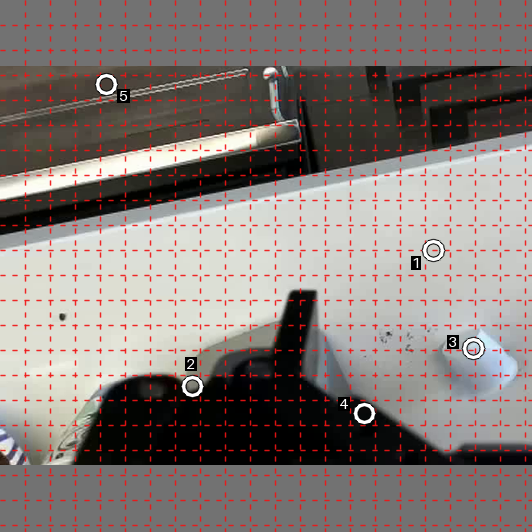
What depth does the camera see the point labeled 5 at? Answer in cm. 173.8
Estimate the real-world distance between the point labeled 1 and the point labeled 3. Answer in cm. 8.6
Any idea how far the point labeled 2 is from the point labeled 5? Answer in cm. 145.5
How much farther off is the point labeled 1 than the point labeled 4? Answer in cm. 36.8
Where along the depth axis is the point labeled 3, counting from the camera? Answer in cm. 46.4
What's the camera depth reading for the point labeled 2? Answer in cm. 46.2
